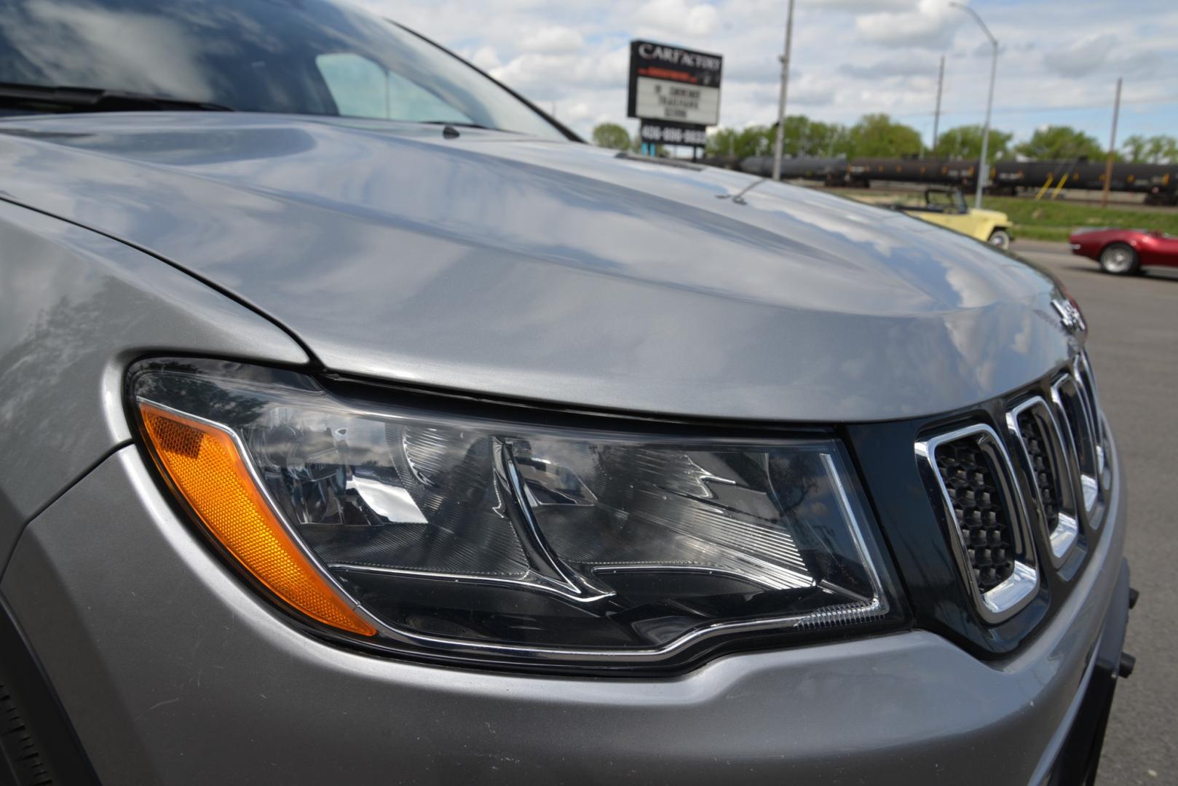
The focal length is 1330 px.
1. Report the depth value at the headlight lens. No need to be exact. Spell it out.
ninety centimetres
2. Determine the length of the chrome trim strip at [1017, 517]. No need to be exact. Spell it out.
fourteen centimetres
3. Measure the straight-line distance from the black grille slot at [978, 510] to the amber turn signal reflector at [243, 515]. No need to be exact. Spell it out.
fifty-two centimetres
